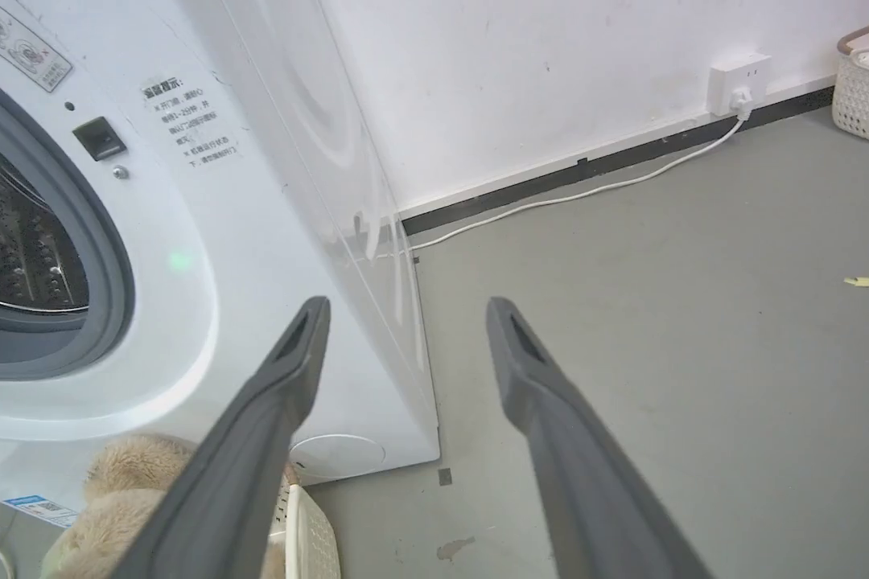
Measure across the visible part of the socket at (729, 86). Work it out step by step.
Physical span ≈ 10.6 cm
Edge pixels: (708, 92), (769, 76)
Span in the image = √((769 − 708)² + (92 − 76)²) = 63 px
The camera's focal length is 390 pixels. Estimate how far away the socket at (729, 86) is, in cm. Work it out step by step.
Depth = focal length × physical span ÷ span in the image = 390 × 10.6 ÷ 63 = 65.6 cm
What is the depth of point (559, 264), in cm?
69.1
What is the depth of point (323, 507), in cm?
51.5
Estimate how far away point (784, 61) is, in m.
0.701
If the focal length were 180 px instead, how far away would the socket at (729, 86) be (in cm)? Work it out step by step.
Depth = focal length × physical span ÷ span in the image = 180 × 10.6 ÷ 63 = 30.3 cm
